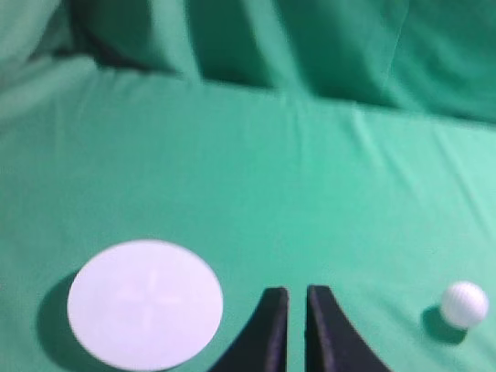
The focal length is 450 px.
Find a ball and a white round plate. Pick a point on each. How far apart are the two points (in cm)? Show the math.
Ball: at (466, 302), depth ≈ 39.5 cm
White round plate: at (144, 303), depth ≈ 36.3 cm
Difference across the image ≈ 27.1 cm
Depth difference = 39.5 − 36.3 = 3.2 cm
Straight-line distance = √(difference across the image² + depth difference²) = √(27.1² + 3.2²) = 27.3 cm
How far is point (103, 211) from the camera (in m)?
0.437
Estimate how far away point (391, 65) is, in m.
0.706
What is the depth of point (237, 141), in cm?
57.5
